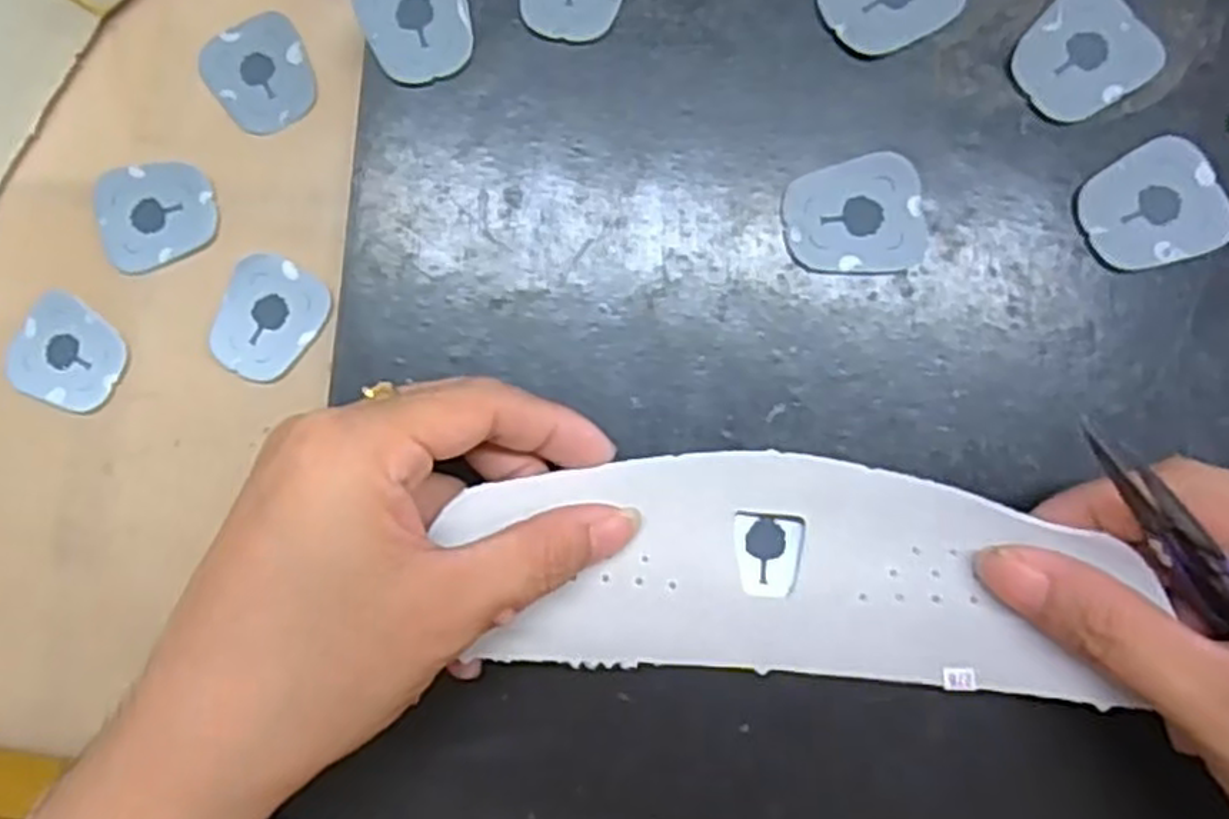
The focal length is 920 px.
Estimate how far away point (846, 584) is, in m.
0.23
